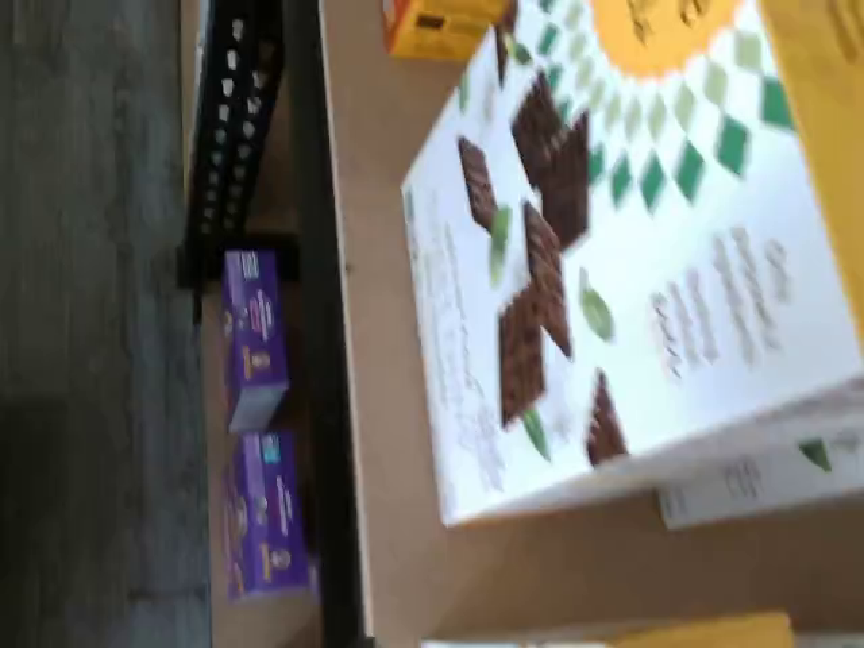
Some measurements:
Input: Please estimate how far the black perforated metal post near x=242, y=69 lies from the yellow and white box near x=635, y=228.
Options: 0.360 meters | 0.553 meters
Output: 0.553 meters
